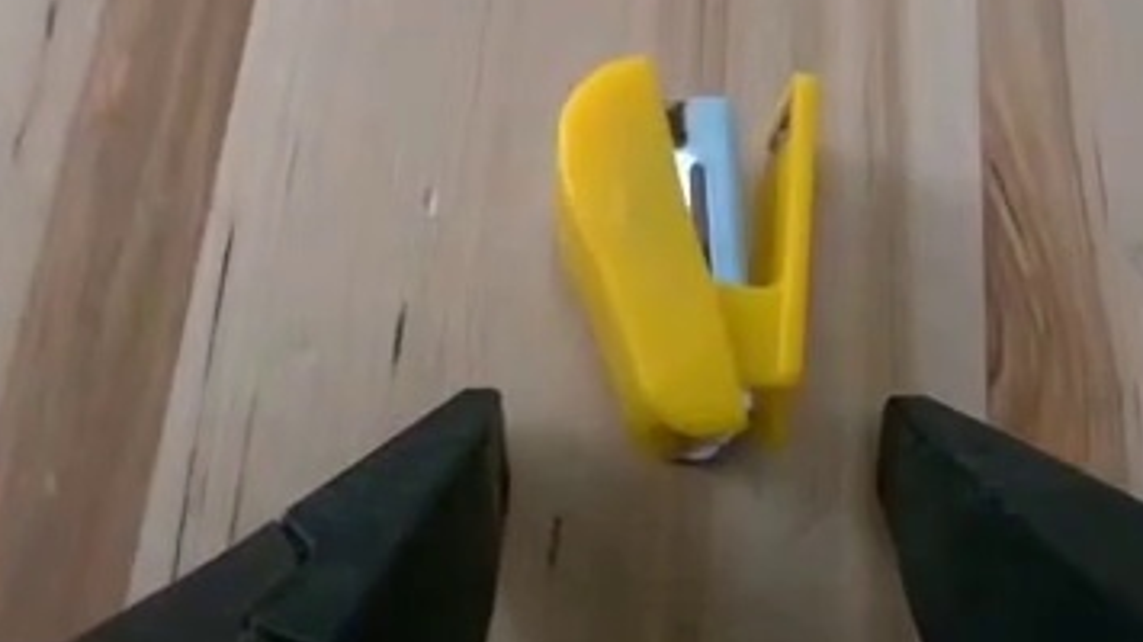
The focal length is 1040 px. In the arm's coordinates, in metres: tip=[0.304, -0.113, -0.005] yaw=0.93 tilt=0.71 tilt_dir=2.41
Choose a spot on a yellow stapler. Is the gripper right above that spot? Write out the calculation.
Yellow stapler: pixel (685, 264)
Going straight down, the gripper lands at: (697, 462)
Error right in the image ≈ -0.003 m
Error up in the image ≈ 0.015 m
Image right, in the arm's axes = (cos(yaw), sin(yaw)) = (cos(0.93), sin(0.93)) = (0.598, 0.802)
Image up, in the arm's axes = (-sin(yaw), cos(yaw)) = (-0.802, 0.598)
Move = error right · image right + error up · image up = -0.003 · (0.598, 0.802) + 0.015 · (-0.802, 0.598) = (-0.014, 0.007) m
Target = tip + move = (0.304, -0.113) + (-0.014, 0.007) = (0.290, -0.106) m
Distance to move = √((-0.014)² + 0.007²) = 0.016 m
Lined up (within 0.02 m)? 0.016 < 0.02, so yes
